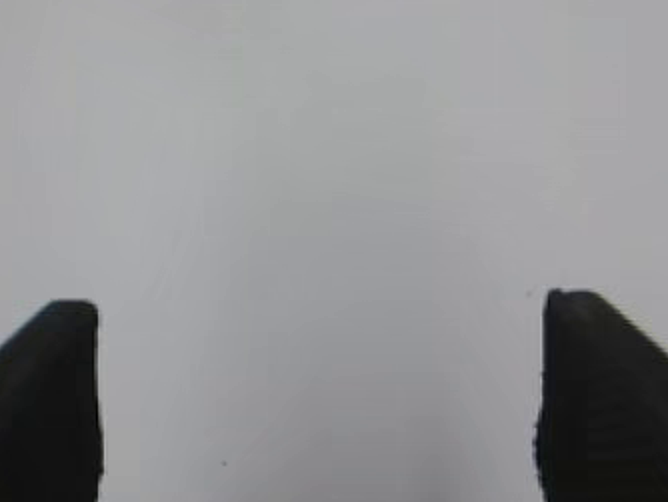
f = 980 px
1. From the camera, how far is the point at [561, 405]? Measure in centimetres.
Around 11.4 cm.
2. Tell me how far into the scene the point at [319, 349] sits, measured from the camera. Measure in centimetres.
The camera is 36.1 cm from the point at [319, 349].
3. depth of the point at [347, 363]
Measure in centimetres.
Roughly 35.9 cm from the viewpoint.
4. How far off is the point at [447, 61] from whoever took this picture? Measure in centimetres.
Approximately 44.1 cm.
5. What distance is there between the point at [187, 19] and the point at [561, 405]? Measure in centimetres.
Around 35.9 cm.
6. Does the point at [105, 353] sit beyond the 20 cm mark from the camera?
Yes
